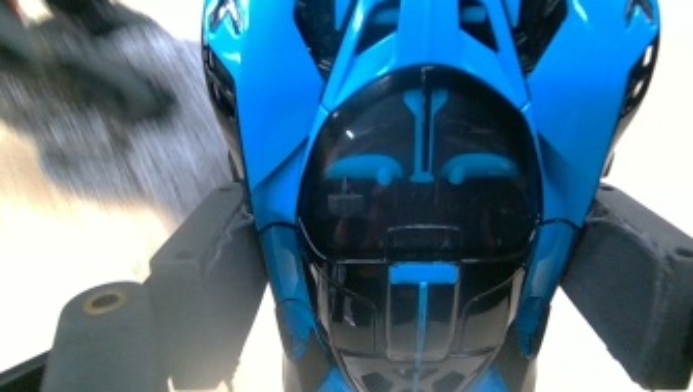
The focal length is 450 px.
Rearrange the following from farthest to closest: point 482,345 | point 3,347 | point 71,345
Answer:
point 3,347 → point 482,345 → point 71,345

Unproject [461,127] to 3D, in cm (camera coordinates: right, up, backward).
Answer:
(1.7, 1.0, -6.5)

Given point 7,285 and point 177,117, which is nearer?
point 177,117

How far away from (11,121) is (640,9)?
7.12 inches

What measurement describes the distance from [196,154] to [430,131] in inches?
5.15

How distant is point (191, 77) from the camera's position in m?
0.176

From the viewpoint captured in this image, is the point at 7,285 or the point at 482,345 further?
the point at 7,285

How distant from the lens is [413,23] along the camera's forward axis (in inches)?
2.33

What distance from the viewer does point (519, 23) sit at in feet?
0.198

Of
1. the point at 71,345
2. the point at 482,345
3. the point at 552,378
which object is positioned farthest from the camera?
the point at 552,378

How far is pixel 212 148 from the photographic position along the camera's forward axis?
176 millimetres

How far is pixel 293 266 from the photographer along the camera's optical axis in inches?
3.05

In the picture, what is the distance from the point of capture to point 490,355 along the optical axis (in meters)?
0.082

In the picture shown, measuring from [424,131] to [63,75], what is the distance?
131mm

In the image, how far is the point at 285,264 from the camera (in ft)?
0.255

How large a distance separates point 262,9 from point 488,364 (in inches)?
2.80

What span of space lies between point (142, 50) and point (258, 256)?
121mm

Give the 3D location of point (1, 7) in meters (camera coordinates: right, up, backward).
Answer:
(-0.104, 0.057, -0.139)

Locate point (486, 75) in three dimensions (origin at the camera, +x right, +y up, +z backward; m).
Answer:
(0.020, 0.017, -0.061)

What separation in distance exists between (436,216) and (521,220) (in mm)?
14

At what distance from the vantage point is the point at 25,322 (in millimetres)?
213

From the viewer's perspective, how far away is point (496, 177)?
6.7 centimetres
